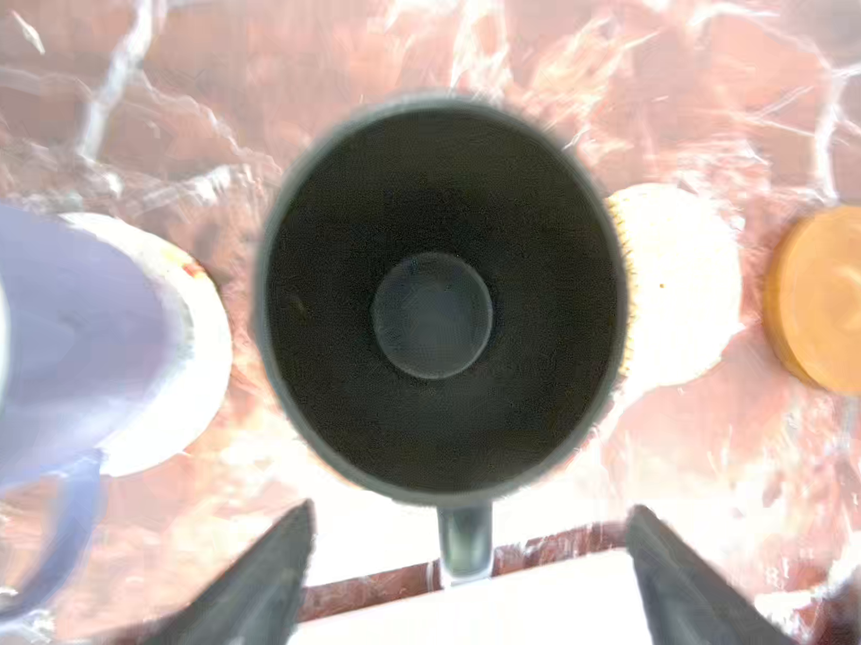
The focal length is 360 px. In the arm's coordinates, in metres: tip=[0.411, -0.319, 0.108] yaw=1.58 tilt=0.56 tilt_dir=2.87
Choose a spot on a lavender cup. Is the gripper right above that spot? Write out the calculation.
Lavender cup: at (65, 335)
Going straight down, the gripper lands at: (465, 530)
Gap right in the image: about -0.106 m
Gap up in the image: about 0.048 m
Image right, in the arm's axes = (cos(yaw), sin(yaw)) = (cos(1.58), sin(1.58)) = (-0.009, 1.000)
Image up, in the arm's axes = (-sin(yaw), cos(yaw)) = (-1.000, -0.009)
Move = gap right * image right + gap up * image up = -0.106 * (-0.009, 1.000) + 0.048 * (-1.000, -0.009) = (-0.047, -0.106) m
Target = tip + move = (0.411, -0.319) + (-0.047, -0.106) = (0.364, -0.425) m
Distance to move = sqrt((-0.047)^2 + (-0.106)^2) = 0.116 m
Lined up (within 0.02 m)? 0.116 >= 0.02, so no
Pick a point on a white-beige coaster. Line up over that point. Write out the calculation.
White-beige coaster: at (200, 345)
Going straight down, the gripper lands at: (465, 530)
Gap right in the image: about -0.107 m
Gap up in the image: about 0.046 m
Image right, in the arm's axes = (cos(yaw), sin(yaw)) = (cos(1.58), sin(1.58)) = (-0.009, 1.000)
Image up, in the arm's axes = (-sin(yaw), cos(yaw)) = (-1.000, -0.009)
Move = gap right * image right + gap up * image up = -0.107 * (-0.009, 1.000) + 0.046 * (-1.000, -0.009) = (-0.045, -0.107) m
Target = tip + move = (0.411, -0.319) + (-0.045, -0.107) = (0.366, -0.426) m
Distance to move = sqrt((-0.045)^2 + (-0.107)^2) = 0.116 m
Lined up before the move (within 0.02 m)? 0.116 >= 0.02, so no
